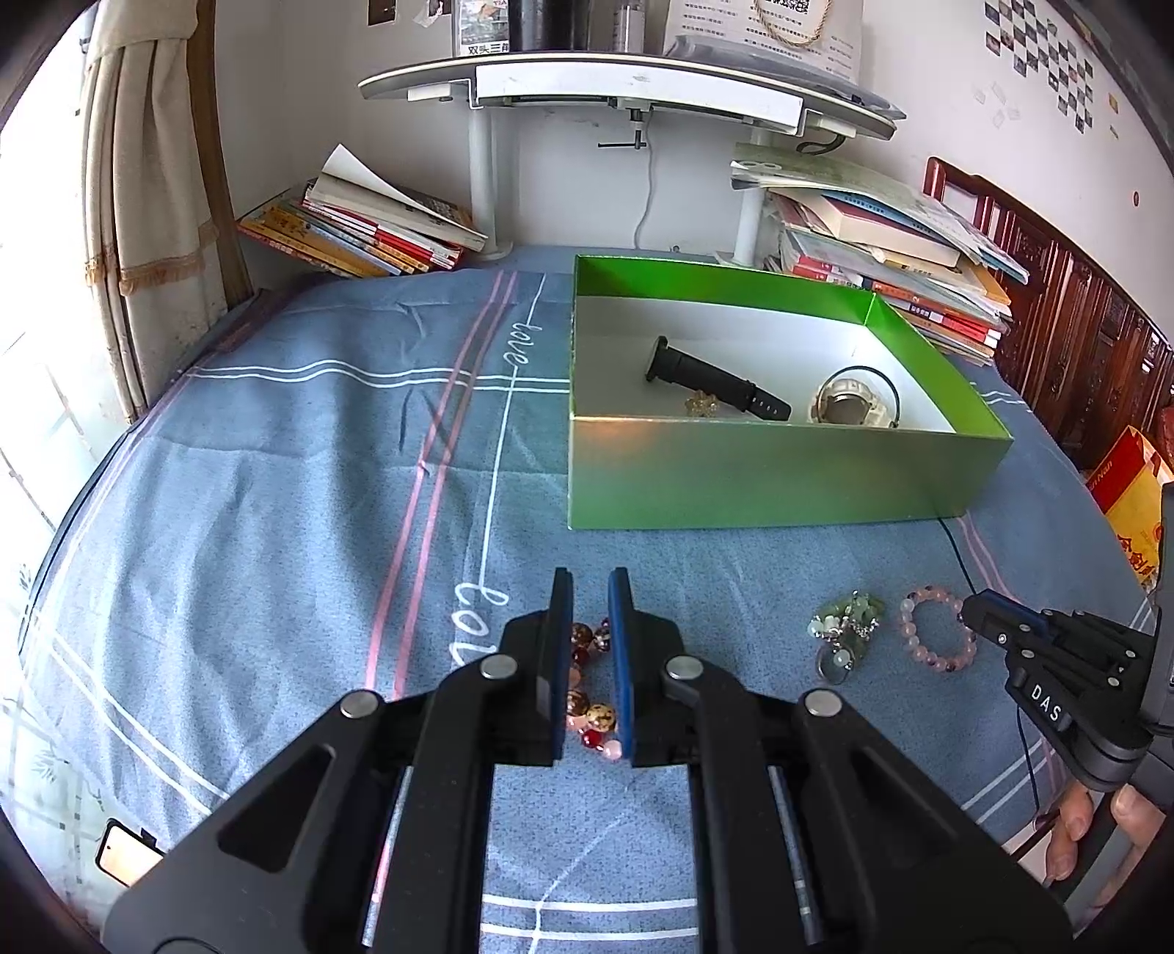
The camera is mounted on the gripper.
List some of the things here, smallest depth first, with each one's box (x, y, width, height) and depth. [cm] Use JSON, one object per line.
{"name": "red beaded bracelet", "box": [566, 618, 56, 143], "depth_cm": 15.5}
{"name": "pink beaded bracelet", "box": [899, 585, 78, 88], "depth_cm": 17.2}
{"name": "green box", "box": [568, 256, 444, 273], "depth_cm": 19.5}
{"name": "book", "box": [731, 143, 298, 141], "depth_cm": 32.6}
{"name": "book", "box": [784, 189, 176, 79], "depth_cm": 32.7}
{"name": "book", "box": [307, 172, 180, 79], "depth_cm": 36.4}
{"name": "book", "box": [238, 187, 157, 90], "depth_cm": 40.5}

